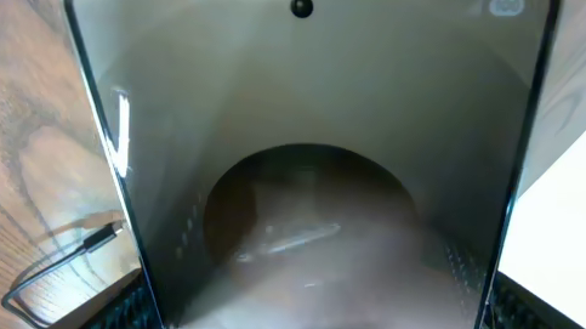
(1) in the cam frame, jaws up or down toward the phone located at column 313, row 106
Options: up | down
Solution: up
